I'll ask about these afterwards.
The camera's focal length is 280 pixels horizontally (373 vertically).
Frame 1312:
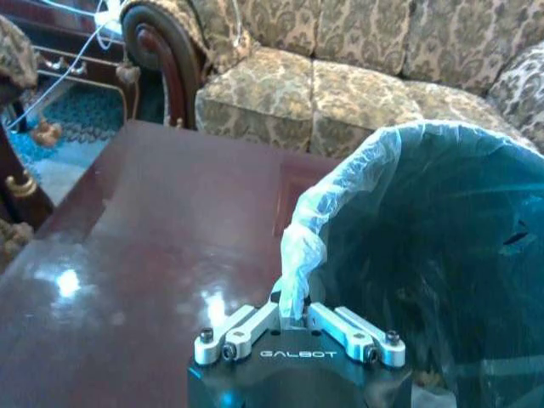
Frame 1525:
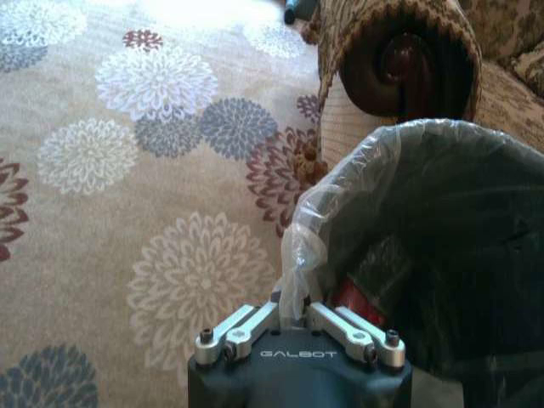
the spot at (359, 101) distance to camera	62.7 cm.
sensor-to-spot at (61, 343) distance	68.5 cm.
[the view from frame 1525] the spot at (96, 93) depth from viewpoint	118.5 cm.
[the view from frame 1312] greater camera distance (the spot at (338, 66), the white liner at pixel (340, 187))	The spot at (338, 66).
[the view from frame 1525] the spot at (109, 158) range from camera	102.4 cm.
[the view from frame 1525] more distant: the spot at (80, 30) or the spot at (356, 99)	The spot at (80, 30).
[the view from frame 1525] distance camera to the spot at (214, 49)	153.2 cm.
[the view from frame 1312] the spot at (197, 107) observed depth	119.2 cm.
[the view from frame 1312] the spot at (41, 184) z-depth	128.7 cm.
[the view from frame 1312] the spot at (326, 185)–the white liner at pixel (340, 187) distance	0.9 cm.
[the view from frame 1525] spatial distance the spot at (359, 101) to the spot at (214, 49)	115.8 cm.
